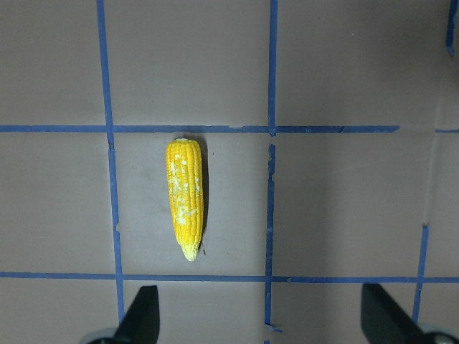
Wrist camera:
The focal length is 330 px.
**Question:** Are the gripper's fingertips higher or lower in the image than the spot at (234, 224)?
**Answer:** lower

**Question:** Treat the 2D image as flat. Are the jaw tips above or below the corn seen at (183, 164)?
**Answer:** below

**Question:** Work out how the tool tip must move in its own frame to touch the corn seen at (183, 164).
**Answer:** left: 3.1 in / up: 1.5 in / forward: 11.9 in

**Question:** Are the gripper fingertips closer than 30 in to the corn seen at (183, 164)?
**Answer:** yes

